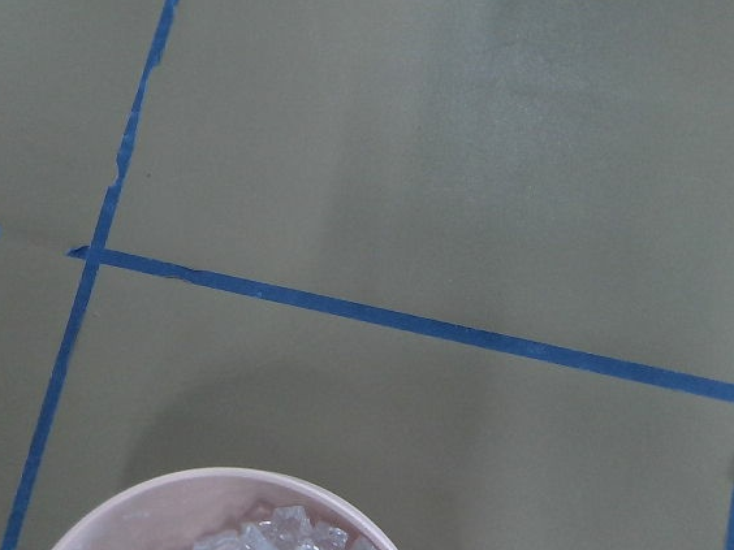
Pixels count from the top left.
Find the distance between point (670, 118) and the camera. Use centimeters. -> approximately 35.7 centimeters
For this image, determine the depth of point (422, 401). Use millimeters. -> approximately 353 millimeters
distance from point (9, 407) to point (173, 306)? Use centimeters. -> approximately 12.2 centimeters
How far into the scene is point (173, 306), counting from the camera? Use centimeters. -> approximately 38.1 centimeters
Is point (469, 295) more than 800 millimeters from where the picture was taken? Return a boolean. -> false
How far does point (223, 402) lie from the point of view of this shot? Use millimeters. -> approximately 368 millimeters
